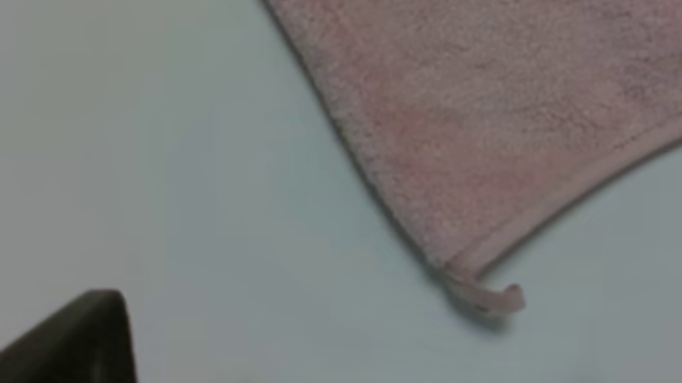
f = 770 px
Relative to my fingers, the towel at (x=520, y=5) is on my right.
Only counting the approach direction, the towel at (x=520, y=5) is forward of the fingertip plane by 0.105 m.
